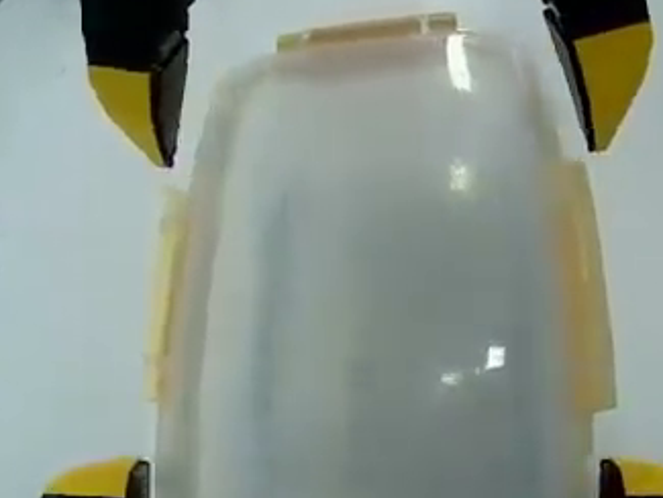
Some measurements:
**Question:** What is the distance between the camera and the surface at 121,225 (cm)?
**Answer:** 24.9 centimeters

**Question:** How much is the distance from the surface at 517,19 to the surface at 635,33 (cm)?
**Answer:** 17.3 centimeters

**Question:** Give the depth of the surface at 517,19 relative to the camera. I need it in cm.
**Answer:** 21.2 centimeters

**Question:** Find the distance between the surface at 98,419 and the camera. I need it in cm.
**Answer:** 20.7 centimeters

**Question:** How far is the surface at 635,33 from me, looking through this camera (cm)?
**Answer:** 6.9 centimeters

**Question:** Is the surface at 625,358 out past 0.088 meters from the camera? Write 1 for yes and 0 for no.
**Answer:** 1

